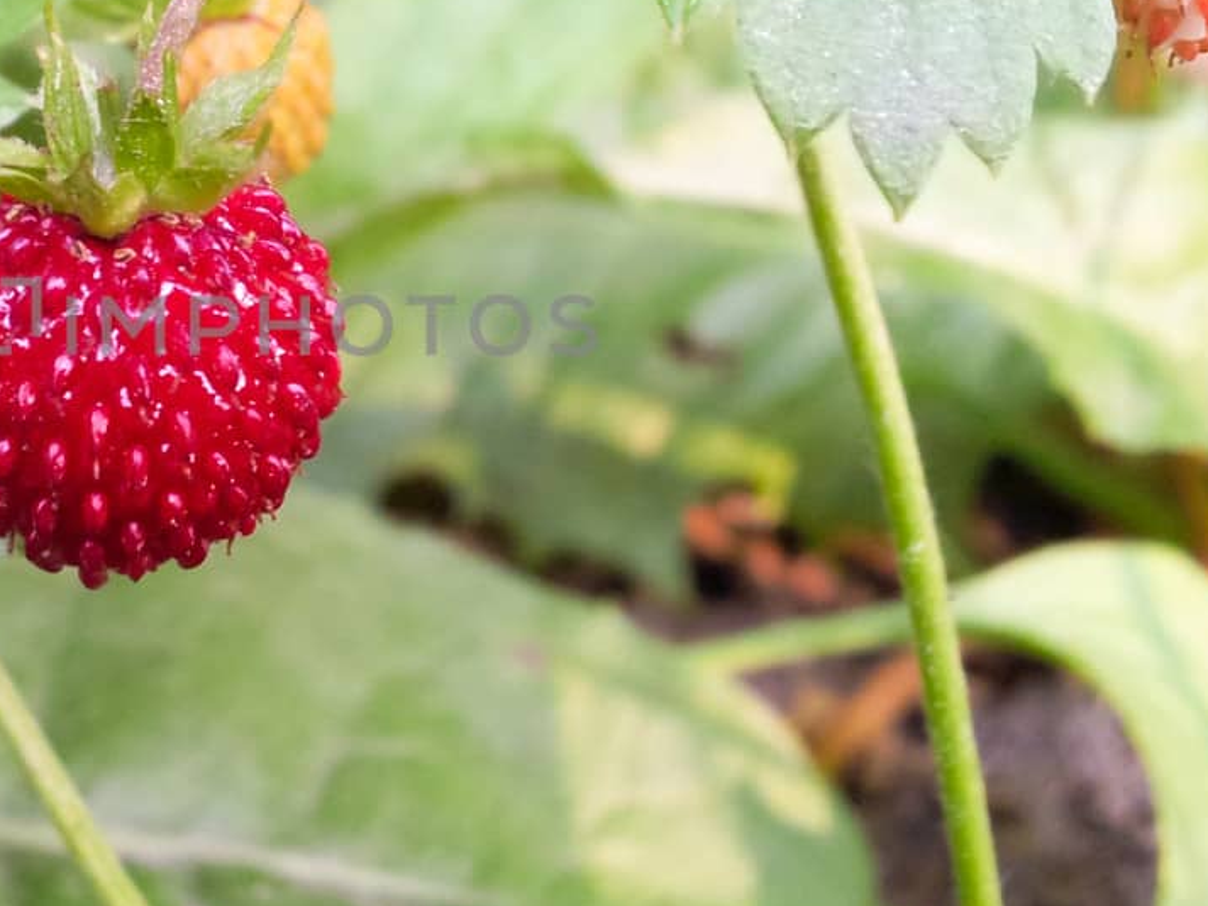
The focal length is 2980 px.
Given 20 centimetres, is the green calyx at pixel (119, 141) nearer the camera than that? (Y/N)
Y
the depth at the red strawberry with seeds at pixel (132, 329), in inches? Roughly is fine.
4 inches
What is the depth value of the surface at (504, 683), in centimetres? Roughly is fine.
16 centimetres
